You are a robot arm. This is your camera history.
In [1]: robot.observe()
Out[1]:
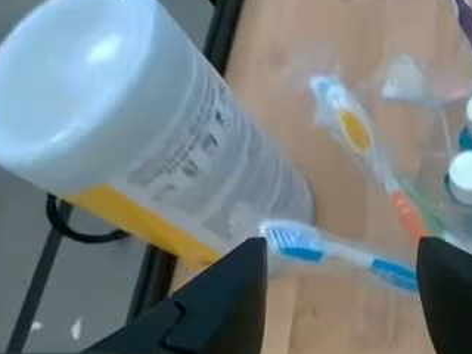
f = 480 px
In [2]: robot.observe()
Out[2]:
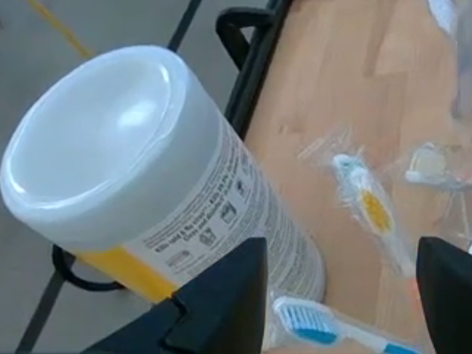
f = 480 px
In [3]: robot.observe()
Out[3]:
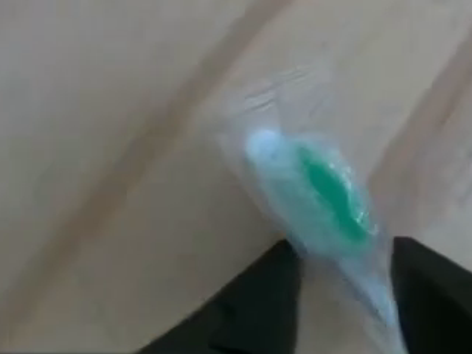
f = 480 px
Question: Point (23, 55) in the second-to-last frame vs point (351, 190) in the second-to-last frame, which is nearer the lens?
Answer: Of point (23, 55) in the second-to-last frame and point (351, 190) in the second-to-last frame, the lower depth value goes to point (351, 190) in the second-to-last frame.

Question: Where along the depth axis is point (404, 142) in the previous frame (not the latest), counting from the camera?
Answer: Measured from the camera, point (404, 142) in the previous frame (not the latest) is 15.8 inches away.

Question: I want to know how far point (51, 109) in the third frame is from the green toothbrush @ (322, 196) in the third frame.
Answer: distance from point (51, 109) in the third frame to the green toothbrush @ (322, 196) in the third frame is roughly 2.1 inches

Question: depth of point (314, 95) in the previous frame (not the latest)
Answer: The camera sees point (314, 95) in the previous frame (not the latest) at a depth of 18.9 inches.

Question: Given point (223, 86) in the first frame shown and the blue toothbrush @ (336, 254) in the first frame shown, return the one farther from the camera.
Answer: Between point (223, 86) in the first frame shown and the blue toothbrush @ (336, 254) in the first frame shown, the more distant from the lens is point (223, 86) in the first frame shown.

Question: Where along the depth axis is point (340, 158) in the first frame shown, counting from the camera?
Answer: Along the camera's viewing axis, point (340, 158) in the first frame shown is 15.0 inches out.

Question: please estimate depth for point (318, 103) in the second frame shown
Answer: From the lens, point (318, 103) in the second frame shown is about 18.6 inches away.

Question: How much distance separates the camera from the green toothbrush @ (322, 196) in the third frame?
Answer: The green toothbrush @ (322, 196) in the third frame sits 3.6 inches from the camera.

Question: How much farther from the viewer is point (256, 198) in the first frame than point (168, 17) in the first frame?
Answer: Compared with point (168, 17) in the first frame, point (256, 198) in the first frame is farther from the lens by 2.5 inches.

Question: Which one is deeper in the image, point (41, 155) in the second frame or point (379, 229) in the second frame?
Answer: Seen from the camera, of point (379, 229) in the second frame and point (41, 155) in the second frame the further one is point (41, 155) in the second frame.

